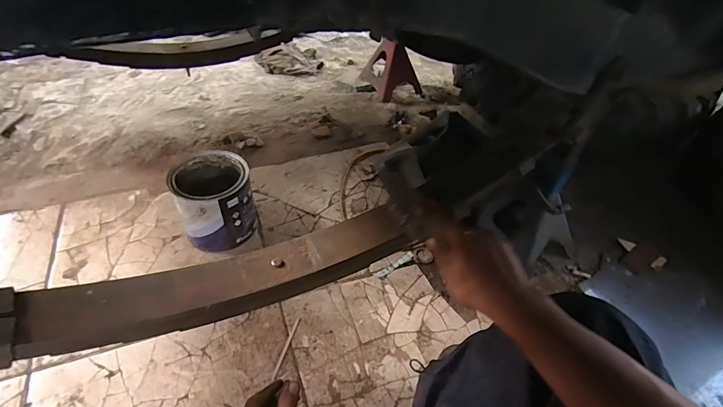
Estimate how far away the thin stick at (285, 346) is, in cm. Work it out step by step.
Endpoints: (299, 317), (272, 380)
True size ≈ 11.8 cm
Size in pixels = sqrt((299 - 272)^2 + (380 - 317)^2) = 69 px
Focal length ≈ 380 px
Depth = focal length * true size / size in pixels = 380 * 11.8 / 69 = 65.0 cm
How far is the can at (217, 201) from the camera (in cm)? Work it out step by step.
Endpoints: (211, 150), (211, 252)
True size ≈ 21.4 cm
Size in pixels = 252 - 150 = 102 px
Depth = focal length * true size / size in pixels = 380 * 21.4 / 102 = 79.7 cm
